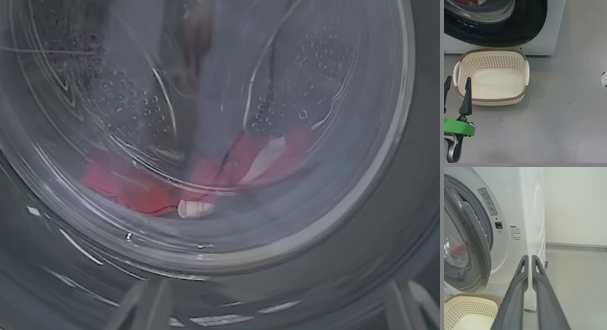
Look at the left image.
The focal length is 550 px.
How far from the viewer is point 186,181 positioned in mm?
469

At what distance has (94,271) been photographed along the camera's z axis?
418mm

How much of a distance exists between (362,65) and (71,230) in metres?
0.252

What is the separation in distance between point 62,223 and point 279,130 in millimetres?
183

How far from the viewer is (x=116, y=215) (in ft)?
1.465

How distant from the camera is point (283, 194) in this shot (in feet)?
1.468

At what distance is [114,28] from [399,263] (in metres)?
0.275

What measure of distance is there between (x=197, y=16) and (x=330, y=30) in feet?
0.327

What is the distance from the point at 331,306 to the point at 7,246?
0.798 feet

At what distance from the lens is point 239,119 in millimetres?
451

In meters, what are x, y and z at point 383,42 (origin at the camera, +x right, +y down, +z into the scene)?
(0.117, -0.086, 0.384)

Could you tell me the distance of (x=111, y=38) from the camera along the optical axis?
16.84 inches

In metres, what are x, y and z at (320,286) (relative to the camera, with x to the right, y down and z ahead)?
(0.077, 0.094, 0.404)

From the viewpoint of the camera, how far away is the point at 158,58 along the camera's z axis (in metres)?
0.434

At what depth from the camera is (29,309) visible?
0.417 m

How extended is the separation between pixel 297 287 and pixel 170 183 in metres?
0.141

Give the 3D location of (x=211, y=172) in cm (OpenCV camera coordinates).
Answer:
(-0.6, 0.9, 46.6)

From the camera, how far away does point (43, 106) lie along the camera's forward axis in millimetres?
436
